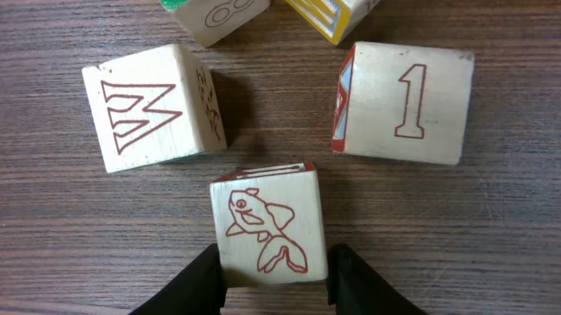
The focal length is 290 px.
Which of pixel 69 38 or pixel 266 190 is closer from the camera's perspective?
pixel 266 190

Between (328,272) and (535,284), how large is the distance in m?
0.08

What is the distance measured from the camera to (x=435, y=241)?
0.344 ft

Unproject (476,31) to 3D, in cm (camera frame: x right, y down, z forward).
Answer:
(6.9, -4.5, 9.9)

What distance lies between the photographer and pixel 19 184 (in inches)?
4.48

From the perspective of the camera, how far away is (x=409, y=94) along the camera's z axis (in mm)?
73

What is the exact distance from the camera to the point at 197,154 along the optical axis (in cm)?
8.0

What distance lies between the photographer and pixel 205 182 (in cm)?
10.9

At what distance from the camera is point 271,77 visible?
10.5cm

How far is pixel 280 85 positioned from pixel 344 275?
0.07 meters

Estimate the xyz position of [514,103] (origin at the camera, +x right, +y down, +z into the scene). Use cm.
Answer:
(8.3, -2.0, 10.0)

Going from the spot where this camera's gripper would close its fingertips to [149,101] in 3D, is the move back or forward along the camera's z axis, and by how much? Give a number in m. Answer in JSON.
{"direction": "back", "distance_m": 0.019}

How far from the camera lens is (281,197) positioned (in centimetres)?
8.0

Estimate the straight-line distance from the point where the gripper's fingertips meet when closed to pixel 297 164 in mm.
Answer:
33

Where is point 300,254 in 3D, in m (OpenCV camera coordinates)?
(0.005, 0.027, 0.080)

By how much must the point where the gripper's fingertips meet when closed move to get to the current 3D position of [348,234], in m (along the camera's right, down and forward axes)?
(0.026, -0.005, 0.012)

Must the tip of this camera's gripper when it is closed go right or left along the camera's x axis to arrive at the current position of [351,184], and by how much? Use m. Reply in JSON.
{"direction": "right", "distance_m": 0.027}

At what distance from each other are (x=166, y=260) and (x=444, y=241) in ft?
0.35

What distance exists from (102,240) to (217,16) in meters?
0.10

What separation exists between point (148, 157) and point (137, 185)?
1.59 inches

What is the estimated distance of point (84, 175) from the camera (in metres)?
0.11

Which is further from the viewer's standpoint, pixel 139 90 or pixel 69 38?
pixel 69 38

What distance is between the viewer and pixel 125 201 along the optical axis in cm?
11.1

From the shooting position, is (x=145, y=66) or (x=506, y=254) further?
(x=506, y=254)

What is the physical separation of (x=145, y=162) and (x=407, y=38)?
0.315 feet
